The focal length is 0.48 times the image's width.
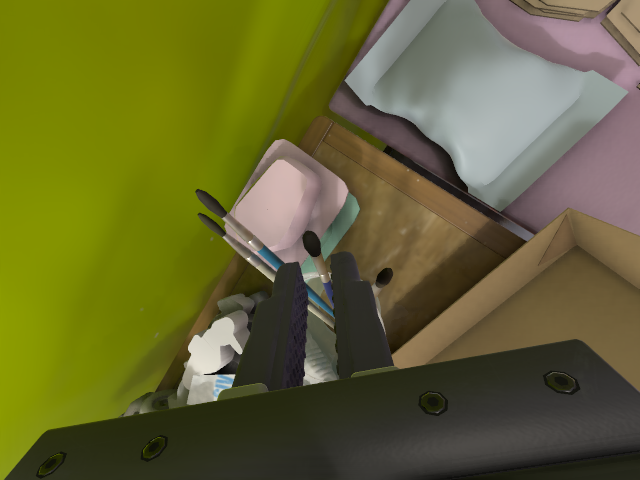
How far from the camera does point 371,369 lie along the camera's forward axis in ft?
0.260

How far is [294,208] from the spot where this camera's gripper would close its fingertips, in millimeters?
70

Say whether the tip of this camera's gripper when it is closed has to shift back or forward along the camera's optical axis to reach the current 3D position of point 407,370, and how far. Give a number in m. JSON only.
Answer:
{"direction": "back", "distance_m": 0.091}

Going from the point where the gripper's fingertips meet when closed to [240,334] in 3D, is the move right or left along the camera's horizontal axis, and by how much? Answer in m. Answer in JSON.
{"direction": "left", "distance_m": 0.055}

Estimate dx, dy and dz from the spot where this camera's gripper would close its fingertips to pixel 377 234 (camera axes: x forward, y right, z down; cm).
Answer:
(8.8, 4.4, -2.1)

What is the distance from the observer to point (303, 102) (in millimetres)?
287

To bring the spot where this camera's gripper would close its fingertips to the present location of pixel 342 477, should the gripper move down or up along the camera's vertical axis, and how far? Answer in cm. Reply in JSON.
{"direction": "down", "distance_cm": 1.8}

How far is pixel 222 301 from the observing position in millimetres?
243

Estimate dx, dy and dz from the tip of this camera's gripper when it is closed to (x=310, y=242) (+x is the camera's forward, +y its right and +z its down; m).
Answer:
(-0.005, -0.004, -0.016)

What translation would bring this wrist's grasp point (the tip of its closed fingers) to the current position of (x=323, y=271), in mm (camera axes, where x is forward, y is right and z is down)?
(17, 2, 0)

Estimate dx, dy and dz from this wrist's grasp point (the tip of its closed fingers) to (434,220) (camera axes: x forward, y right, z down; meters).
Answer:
(0.074, 0.081, -0.031)

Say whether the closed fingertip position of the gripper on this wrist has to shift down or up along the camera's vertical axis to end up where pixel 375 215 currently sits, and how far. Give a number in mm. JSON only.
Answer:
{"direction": "up", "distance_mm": 35}

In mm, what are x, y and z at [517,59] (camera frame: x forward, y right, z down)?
(206, 128, -117)

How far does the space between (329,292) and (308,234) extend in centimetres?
5.5

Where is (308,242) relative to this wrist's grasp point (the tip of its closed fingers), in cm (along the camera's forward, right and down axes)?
(-0.5, -0.5, -1.6)

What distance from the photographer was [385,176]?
0.235 meters

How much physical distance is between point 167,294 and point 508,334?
0.279m

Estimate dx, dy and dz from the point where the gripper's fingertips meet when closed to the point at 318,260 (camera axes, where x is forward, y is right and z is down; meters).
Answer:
(0.008, 0.000, -0.007)

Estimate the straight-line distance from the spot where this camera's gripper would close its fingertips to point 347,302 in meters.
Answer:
0.046
